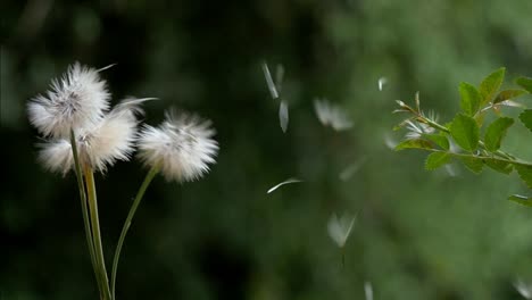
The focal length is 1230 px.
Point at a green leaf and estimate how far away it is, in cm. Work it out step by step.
Position in the image: (414, 144)
Edge pixels: (396, 146), (431, 144)
Apparent size = sqrt((431 - 396)**2 + (146 - 144)**2) = 35 px
True size ~ 1.4 cm
Distance = focal length * true size / apparent size = 1230 * 1.4 / 35 = 49.2 cm
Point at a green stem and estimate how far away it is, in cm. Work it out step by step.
Position in the image: (84, 207)
Edge pixels: (71, 130), (100, 292)
Apparent size = sqrt((100 - 71)**2 + (292 - 130)**2) = 165 px
True size ~ 6.2 cm
Distance = focal length * true size / apparent size = 1230 * 6.2 / 165 = 46.2 cm
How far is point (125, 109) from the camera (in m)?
0.50
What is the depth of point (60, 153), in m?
0.51
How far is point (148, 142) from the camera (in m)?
0.50
